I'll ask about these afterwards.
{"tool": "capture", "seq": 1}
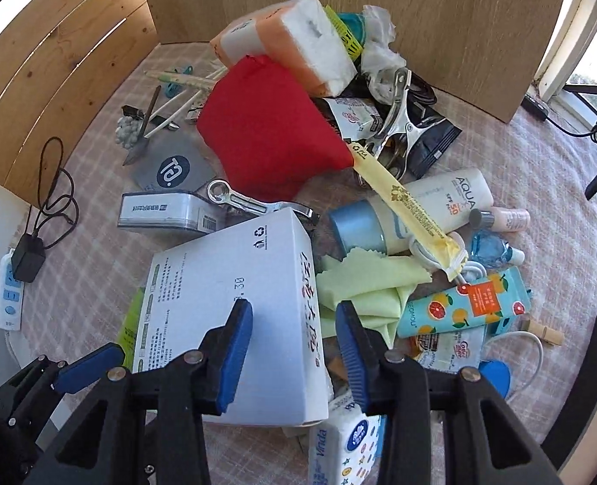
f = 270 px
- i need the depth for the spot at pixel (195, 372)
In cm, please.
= 7.1
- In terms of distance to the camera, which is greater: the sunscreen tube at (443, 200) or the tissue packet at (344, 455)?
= sunscreen tube
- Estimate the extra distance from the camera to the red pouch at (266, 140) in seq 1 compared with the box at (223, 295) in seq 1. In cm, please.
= 3.1
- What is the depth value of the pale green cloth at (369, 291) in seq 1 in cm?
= 15.5
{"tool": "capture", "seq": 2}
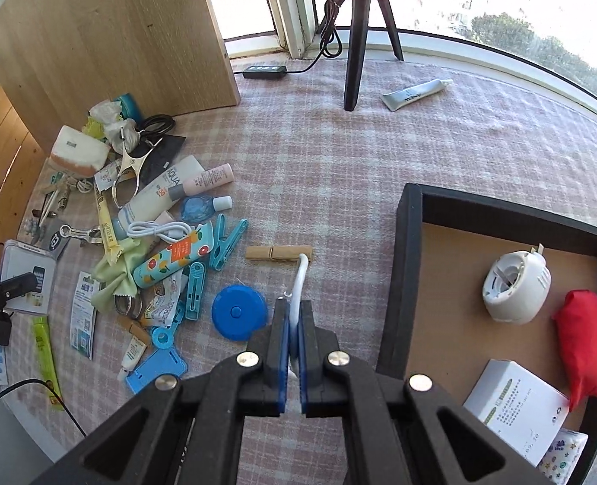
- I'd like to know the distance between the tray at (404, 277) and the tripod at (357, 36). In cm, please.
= 25.2
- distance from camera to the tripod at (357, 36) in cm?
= 21.9
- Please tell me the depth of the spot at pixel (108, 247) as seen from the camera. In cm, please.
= 22.0
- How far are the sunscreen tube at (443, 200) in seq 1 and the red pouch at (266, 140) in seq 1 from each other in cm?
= 13.6
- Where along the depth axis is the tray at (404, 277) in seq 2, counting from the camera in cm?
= 17.3
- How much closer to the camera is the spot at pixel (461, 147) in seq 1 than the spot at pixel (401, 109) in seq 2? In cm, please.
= 7.0
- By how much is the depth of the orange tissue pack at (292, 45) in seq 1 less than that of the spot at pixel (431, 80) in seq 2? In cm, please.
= 14.6
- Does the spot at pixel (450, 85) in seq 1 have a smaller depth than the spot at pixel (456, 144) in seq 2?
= Yes.
